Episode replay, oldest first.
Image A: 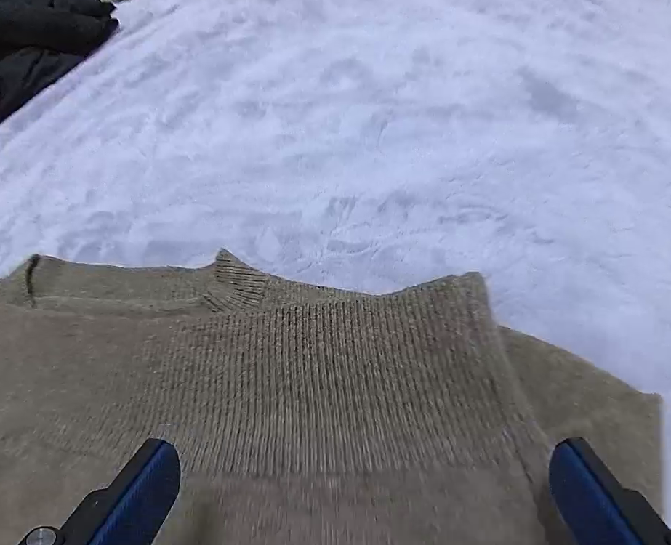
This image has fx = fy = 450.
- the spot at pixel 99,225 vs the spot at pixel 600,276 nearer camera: the spot at pixel 600,276
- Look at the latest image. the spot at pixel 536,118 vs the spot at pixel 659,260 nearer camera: the spot at pixel 659,260
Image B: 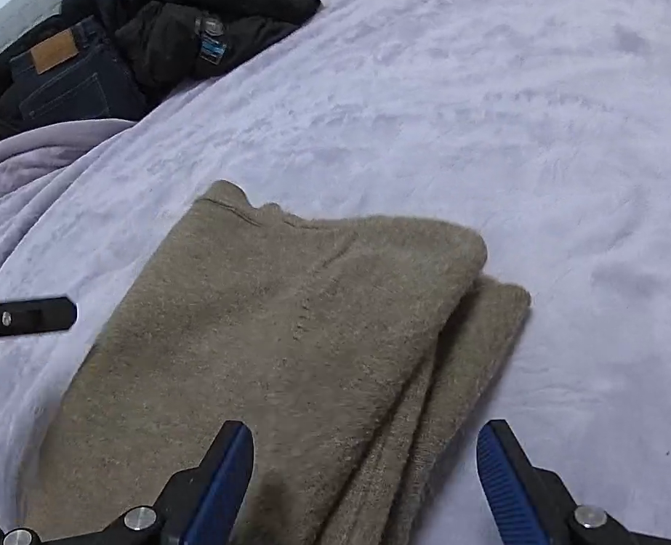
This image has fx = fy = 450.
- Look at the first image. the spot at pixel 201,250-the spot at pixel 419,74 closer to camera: the spot at pixel 201,250
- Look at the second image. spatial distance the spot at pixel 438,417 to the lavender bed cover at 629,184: 194 millimetres
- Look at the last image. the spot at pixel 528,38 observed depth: 400 millimetres
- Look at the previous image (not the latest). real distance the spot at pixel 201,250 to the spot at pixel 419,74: 207 millimetres
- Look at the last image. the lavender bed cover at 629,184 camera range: 229 millimetres
